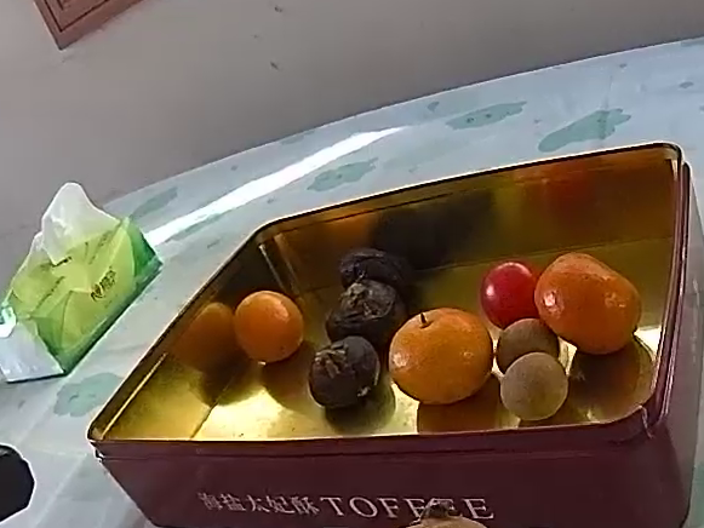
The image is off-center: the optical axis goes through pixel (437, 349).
[request] Where is the green tissue pack located with respect to the camera? Answer as x, y, z in centimetres, with axes x right, y down, z forward.
[reply] (-26.0, -7.6, 51.8)
